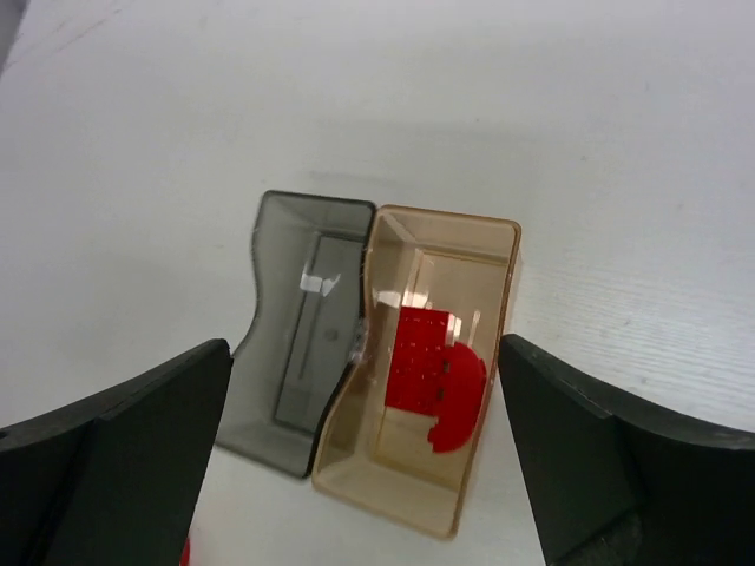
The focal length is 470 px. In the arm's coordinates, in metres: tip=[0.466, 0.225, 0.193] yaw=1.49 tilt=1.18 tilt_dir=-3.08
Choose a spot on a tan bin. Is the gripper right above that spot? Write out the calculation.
Tan bin: pixel (472, 242)
Where the gripper would land: (447, 377)
Gap right in the image ≈ 0.020 m
Gap up in the image ≈ 0.073 m
Image right, in the arm's axes = (cos(yaw), sin(yaw)) = (cos(1.49), sin(1.49)) = (0.081, 0.997)
Image up, in the arm's axes = (-sin(yaw), cos(yaw)) = (-0.997, 0.081)
Move = gap right × image right + gap up × image up = 0.020 × (0.081, 0.997) + 0.073 × (-0.997, 0.081) = (-0.071, 0.026) m
New position = tip + move = (0.466, 0.225) + (-0.071, 0.026) = (0.395, 0.251) m
Distance to move = √((-0.071)² + 0.026²) = 0.076 m
Lined up (within 0.02 m)? 0.076 ≥ 0.02, so no
